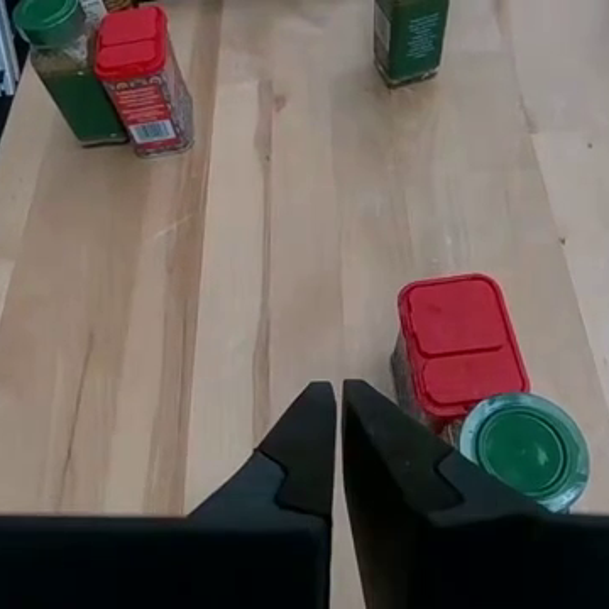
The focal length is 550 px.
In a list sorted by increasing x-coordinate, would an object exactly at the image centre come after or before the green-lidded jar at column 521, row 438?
before
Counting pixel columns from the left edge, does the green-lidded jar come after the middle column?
yes
